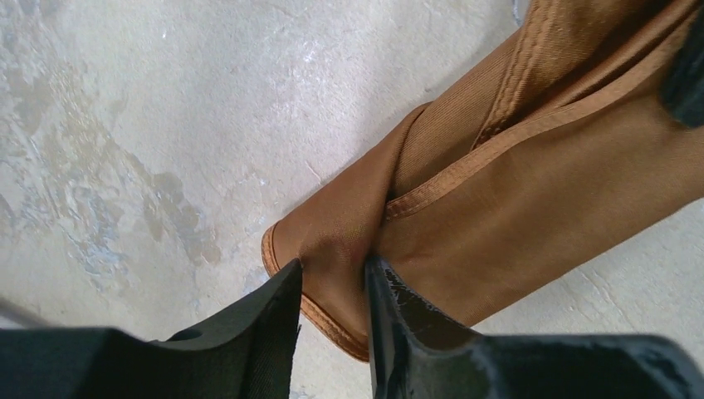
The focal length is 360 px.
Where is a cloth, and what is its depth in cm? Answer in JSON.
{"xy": [534, 166], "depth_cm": 12.6}
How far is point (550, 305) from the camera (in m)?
0.16
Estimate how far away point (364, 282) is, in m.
0.15
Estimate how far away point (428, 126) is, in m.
0.13
